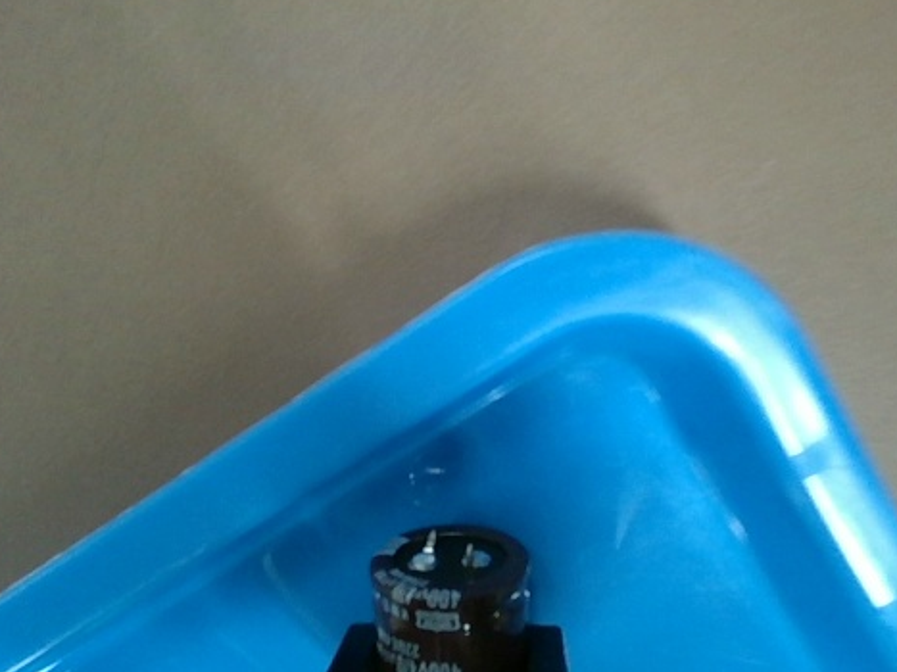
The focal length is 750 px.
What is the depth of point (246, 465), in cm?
12.0
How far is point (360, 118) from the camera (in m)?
0.138
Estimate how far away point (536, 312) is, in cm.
11.4
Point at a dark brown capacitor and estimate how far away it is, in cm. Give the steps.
Position in the image: (448, 582)
Edge pixels: (381, 664), (525, 664)
Size in the image = 525 - 381 = 144 px
True size ~ 2.6 cm
Depth = focal length * true size / size in the image = 750 * 2.6 / 144 = 13.5 cm
